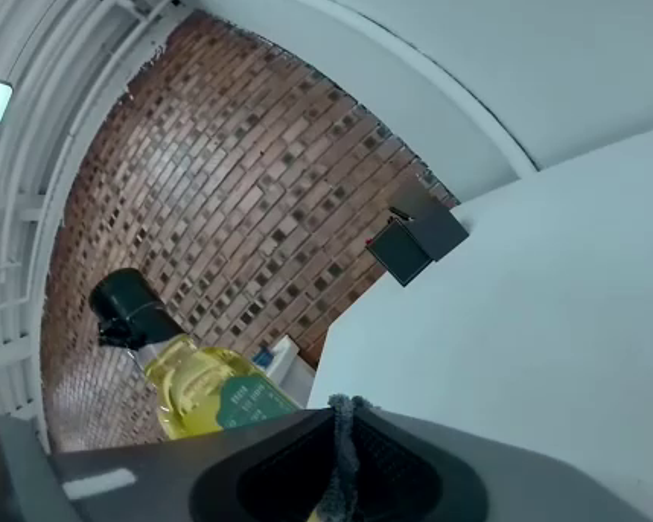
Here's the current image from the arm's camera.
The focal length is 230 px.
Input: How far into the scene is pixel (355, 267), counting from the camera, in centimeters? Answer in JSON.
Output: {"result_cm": 82.9}
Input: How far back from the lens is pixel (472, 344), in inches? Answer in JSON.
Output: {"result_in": 6.6}
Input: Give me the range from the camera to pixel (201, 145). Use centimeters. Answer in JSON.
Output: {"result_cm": 88.2}
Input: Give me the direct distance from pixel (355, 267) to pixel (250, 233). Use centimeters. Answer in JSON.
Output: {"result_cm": 41.9}
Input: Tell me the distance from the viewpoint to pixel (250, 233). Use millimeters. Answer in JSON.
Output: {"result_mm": 877}
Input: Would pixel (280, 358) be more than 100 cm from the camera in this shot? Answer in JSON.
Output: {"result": false}
